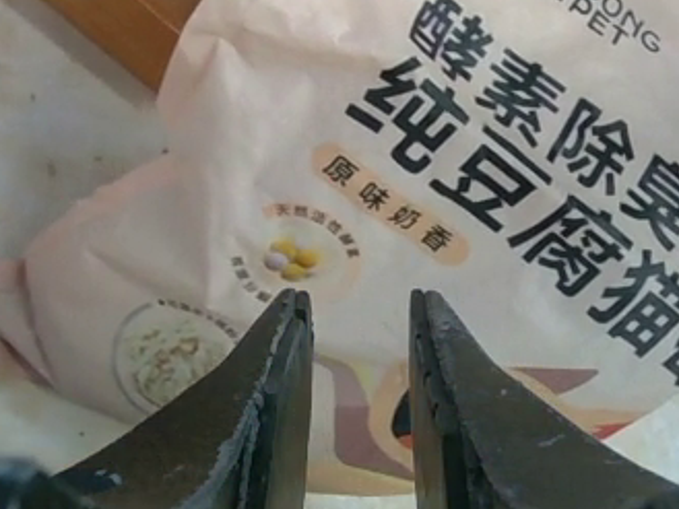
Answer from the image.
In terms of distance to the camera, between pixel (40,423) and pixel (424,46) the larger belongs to pixel (40,423).
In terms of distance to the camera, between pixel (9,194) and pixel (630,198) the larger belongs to pixel (9,194).
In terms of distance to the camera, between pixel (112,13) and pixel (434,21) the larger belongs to pixel (112,13).
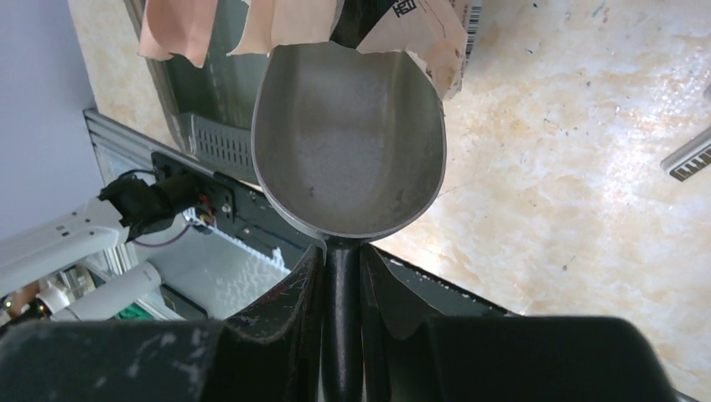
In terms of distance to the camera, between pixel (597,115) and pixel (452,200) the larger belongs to pixel (452,200).
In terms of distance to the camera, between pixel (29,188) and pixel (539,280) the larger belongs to pixel (29,188).
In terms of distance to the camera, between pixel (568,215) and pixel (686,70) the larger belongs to pixel (568,215).
